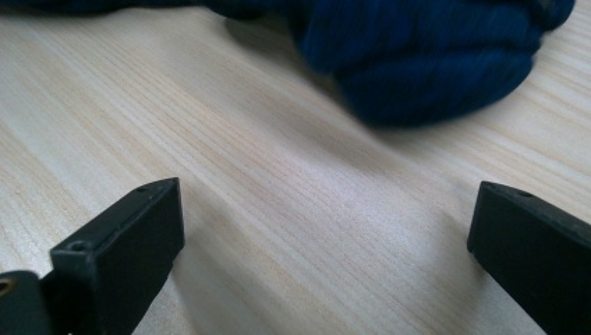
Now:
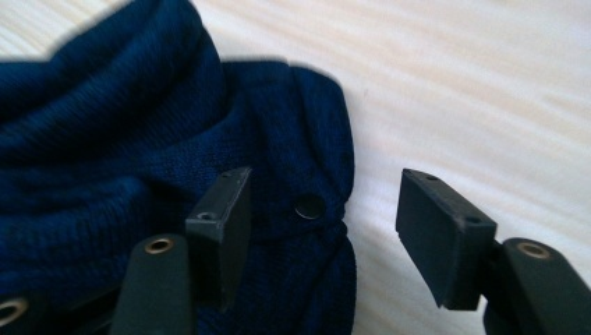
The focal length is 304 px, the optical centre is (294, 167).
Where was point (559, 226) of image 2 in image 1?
out of view
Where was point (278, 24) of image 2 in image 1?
out of view
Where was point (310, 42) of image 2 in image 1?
out of view
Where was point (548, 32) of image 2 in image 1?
out of view
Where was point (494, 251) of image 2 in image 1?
on the gripper
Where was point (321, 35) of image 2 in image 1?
out of view
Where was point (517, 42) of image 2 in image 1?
out of view
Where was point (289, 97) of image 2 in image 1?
out of view
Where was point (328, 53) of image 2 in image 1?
out of view
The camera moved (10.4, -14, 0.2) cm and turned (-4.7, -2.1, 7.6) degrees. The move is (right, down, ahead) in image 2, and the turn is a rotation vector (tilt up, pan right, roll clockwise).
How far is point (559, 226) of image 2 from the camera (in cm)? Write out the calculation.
In image 1: out of view, so can't triangulate
Depth by eye ≈ 12.7 cm
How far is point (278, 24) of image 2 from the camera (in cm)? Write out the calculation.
In image 1: out of view, so can't triangulate
Depth by eye ≈ 18.4 cm
